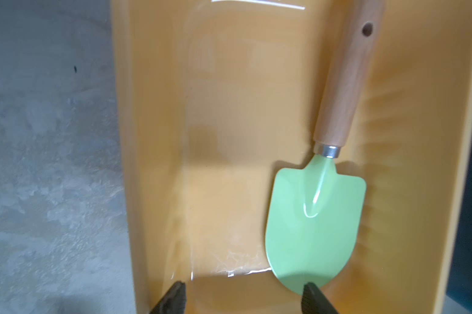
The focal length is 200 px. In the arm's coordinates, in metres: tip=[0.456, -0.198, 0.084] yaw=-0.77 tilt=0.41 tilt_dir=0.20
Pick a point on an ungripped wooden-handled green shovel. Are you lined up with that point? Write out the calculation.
Ungripped wooden-handled green shovel: pixel (317, 197)
Where the gripper would land: (232, 242)
Offset right in the image ≈ 0.063 m
Offset up in the image ≈ 0.029 m
Image right, in the arm's axes = (cos(yaw), sin(yaw)) = (cos(-0.77), sin(-0.77)) = (0.718, -0.696)
Image up, in the arm's axes = (-sin(yaw), cos(yaw)) = (0.696, 0.718)
Move = offset right × image right + offset up × image up = 0.063 × (0.718, -0.696) + 0.029 × (0.696, 0.718) = (0.065, -0.023) m
Target = tip + move = (0.456, -0.198) + (0.065, -0.023) = (0.521, -0.221) m
Length of the move = √(0.065² + (-0.023)²) = 0.069 m
Lined up (within 0.02 m)? 0.069 ≥ 0.02, so no
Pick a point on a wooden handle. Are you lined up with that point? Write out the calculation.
Wooden handle: pixel (350, 62)
Where the gripper would land: (232, 242)
Offset right in the image ≈ 0.070 m
Offset up in the image ≈ 0.111 m
Image right, in the arm's axes = (cos(yaw), sin(yaw)) = (cos(-0.77), sin(-0.77)) = (0.718, -0.696)
Image up, in the arm's axes = (-sin(yaw), cos(yaw)) = (0.696, 0.718)
Move = offset right × image right + offset up × image up = 0.070 × (0.718, -0.696) + 0.111 × (0.696, 0.718) = (0.128, 0.031) m
Target = tip + move = (0.456, -0.198) + (0.128, 0.031) = (0.584, -0.167) m
Length of the move = √(0.128² + 0.031²) = 0.132 m
Lined up (within 0.02 m)? 0.132 ≥ 0.02, so no
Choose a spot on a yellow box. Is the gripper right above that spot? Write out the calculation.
Yellow box: pixel (222, 65)
Where the gripper would land: (232, 242)
Offset right in the image ≈ -0.006 m
Offset up in the image ≈ 0.111 m
Image right, in the arm's axes = (cos(yaw), sin(yaw)) = (cos(-0.77), sin(-0.77)) = (0.718, -0.696)
Image up, in the arm's axes = (-sin(yaw), cos(yaw)) = (0.696, 0.718)
Move = offset right × image right + offset up × image up = -0.006 × (0.718, -0.696) + 0.111 × (0.696, 0.718) = (0.073, 0.084) m
Target = tip + move = (0.456, -0.198) + (0.073, 0.084) = (0.529, -0.114) m
Length of the move = √(0.073² + 0.084²) = 0.111 m
Lined up (within 0.02 m)? 0.111 ≥ 0.02, so no
